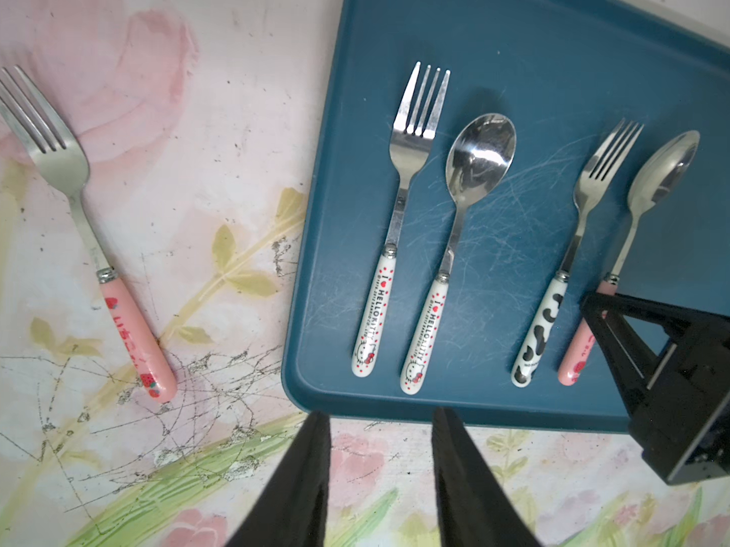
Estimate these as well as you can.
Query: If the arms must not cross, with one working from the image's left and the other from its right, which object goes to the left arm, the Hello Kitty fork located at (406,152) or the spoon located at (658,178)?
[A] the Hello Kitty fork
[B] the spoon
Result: A
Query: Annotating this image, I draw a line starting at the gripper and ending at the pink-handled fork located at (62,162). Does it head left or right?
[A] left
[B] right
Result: A
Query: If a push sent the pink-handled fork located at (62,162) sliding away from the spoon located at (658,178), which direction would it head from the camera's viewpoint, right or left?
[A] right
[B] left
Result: B
